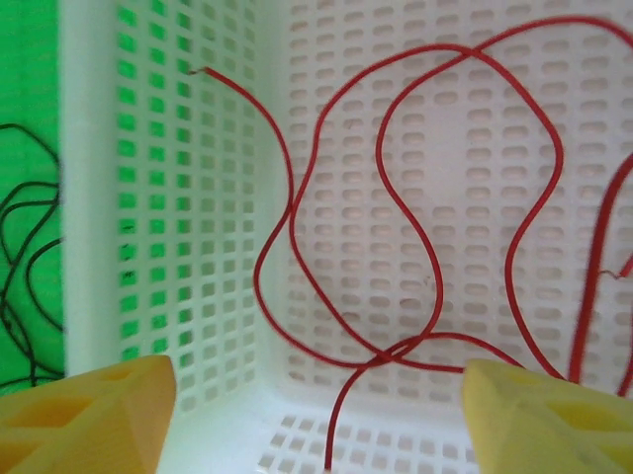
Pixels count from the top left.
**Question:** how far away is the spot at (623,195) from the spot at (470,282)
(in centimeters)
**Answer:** Around 7.5 cm.

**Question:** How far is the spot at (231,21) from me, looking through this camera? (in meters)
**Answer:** Around 0.194 m.

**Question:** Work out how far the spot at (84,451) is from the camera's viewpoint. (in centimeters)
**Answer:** Around 6.0 cm.

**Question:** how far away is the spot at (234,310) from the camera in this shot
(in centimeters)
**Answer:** Around 20.3 cm.

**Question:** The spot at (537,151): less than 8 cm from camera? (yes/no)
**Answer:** No.

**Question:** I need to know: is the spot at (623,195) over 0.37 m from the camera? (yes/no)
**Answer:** No.

